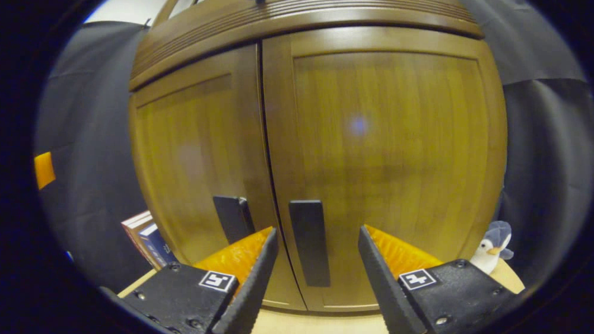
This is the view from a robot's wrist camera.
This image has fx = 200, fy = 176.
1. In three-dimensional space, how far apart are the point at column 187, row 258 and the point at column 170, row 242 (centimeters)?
Around 4.9 centimeters, point to point.
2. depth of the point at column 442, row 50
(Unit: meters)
It's roughly 0.117 meters from the lens.
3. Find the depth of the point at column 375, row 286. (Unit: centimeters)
The camera is 8.3 centimeters from the point at column 375, row 286.
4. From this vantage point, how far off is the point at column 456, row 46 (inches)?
Close to 4.3 inches.
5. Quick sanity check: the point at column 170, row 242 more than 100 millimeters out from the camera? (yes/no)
yes
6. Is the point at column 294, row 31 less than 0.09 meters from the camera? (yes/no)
no
